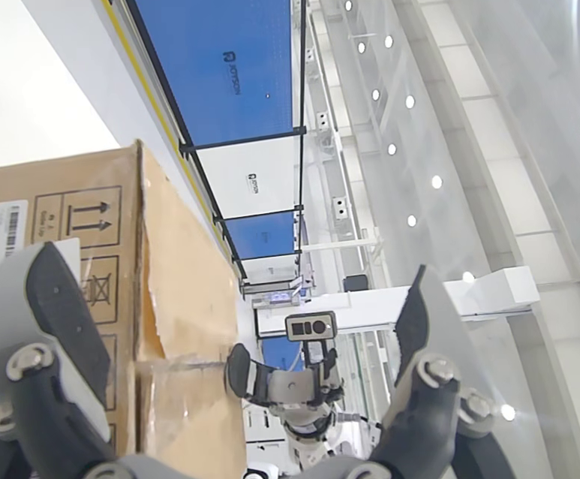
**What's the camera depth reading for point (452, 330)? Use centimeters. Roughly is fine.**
That's 10 centimeters.

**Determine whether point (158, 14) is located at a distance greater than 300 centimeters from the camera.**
no

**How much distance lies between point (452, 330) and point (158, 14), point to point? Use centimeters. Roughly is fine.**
Around 262 centimeters, point to point.

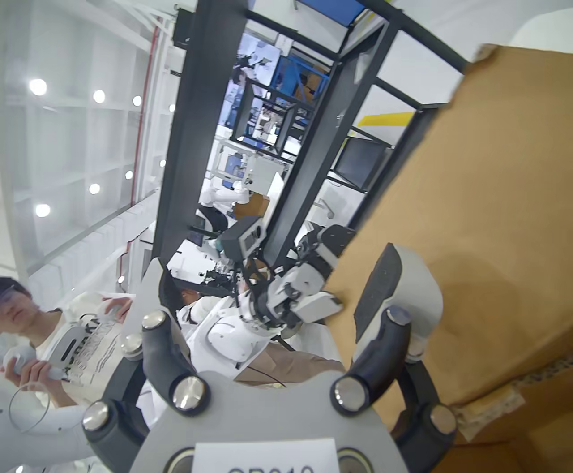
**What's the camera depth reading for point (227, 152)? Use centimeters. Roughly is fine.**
That's 302 centimeters.

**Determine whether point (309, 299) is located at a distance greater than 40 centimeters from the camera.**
no

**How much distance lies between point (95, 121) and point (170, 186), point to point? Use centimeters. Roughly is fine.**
Around 438 centimeters, point to point.

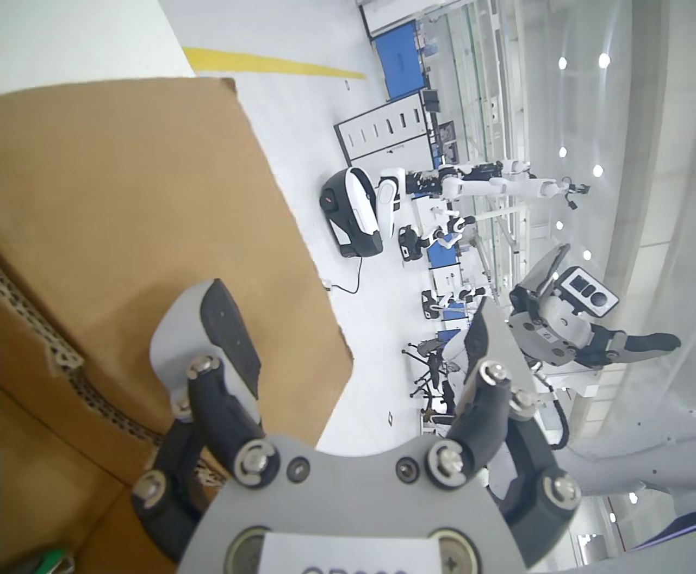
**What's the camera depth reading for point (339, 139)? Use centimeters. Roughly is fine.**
That's 261 centimeters.

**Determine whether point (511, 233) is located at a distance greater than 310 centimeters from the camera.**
yes

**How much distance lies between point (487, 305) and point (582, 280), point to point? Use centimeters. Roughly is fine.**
Around 30 centimeters, point to point.

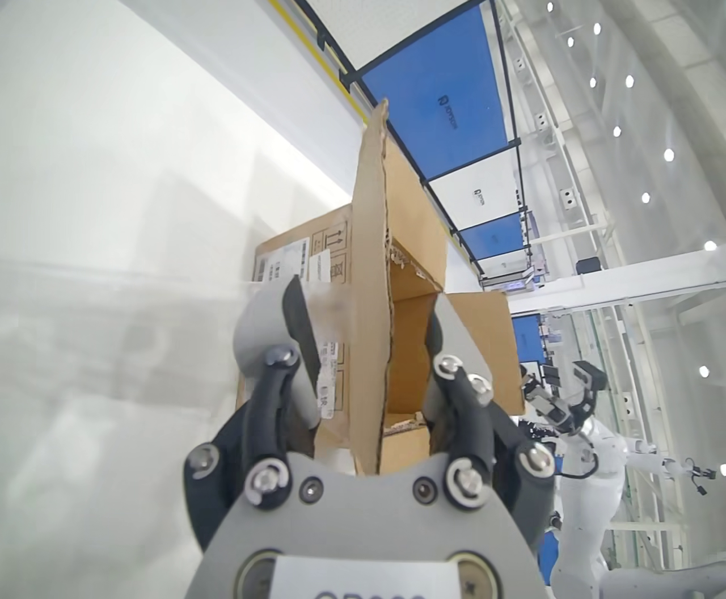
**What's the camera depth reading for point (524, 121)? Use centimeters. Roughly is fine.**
That's 483 centimeters.

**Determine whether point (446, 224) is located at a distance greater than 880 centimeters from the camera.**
no

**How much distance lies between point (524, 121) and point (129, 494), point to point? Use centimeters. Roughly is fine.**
Around 655 centimeters, point to point.

